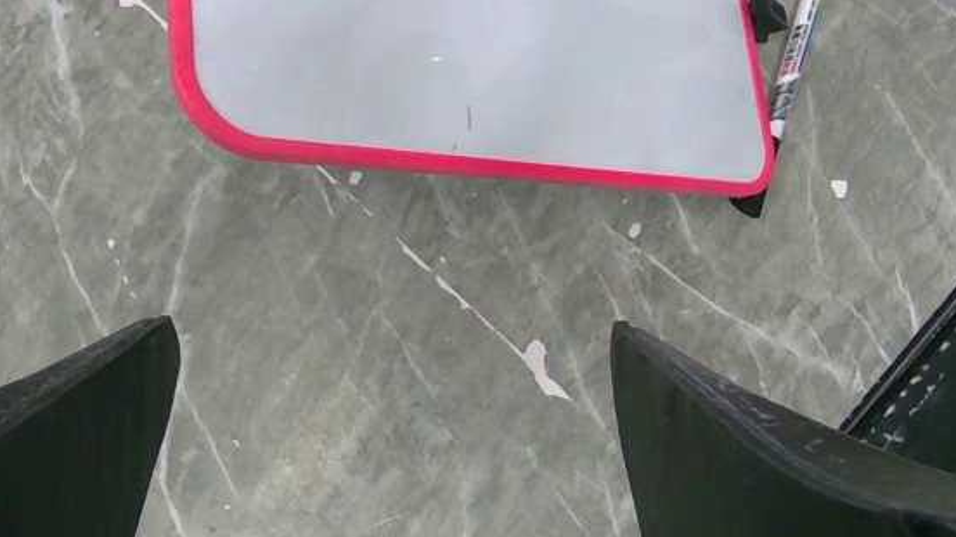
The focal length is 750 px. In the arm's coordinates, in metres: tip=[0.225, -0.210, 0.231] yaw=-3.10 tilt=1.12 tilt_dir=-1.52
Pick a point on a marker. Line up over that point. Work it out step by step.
Marker: at (809, 7)
Where the gripper would land: (418, 392)
Error right in the picture ≈ 0.204 m
Error up in the picture ≈ 0.200 m
Picture right, in the arm's axes = (cos(yaw), sin(yaw)) = (cos(-3.10), sin(-3.10)) = (-0.999, -0.042)
Picture up, in the arm's axes = (-sin(yaw), cos(yaw)) = (0.042, -0.999)
Move = error right × picture right + error up × picture up = 0.204 × (-0.999, -0.042) + 0.200 × (0.042, -0.999) = (-0.195, -0.208) m
Goal = tip + move = (0.225, -0.210) + (-0.195, -0.208) = (0.030, -0.418) m
Distance to move = √((-0.195)² + (-0.208)²) = 0.285 m
Lined up before moving (within 0.02 m)? 0.285 ≥ 0.02, so no
